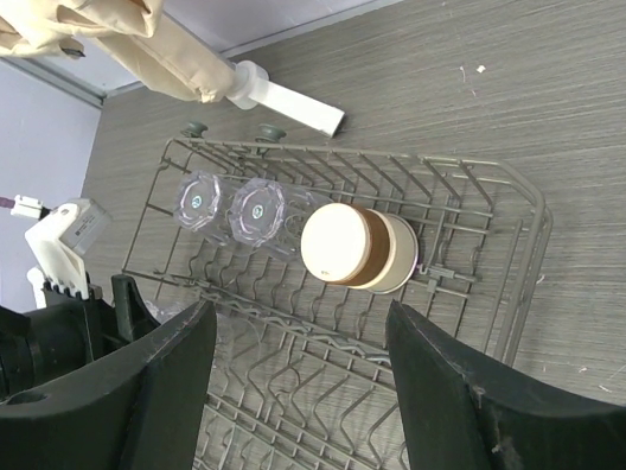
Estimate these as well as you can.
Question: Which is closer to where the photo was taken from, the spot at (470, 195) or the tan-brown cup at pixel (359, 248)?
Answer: tan-brown cup at pixel (359, 248)

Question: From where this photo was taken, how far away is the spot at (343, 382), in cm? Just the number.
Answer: 44.3

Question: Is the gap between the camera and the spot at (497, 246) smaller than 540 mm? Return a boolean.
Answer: true

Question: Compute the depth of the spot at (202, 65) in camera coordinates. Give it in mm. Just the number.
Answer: 504

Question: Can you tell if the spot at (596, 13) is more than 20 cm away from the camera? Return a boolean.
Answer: true

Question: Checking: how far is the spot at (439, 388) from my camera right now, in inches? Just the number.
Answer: 3.7

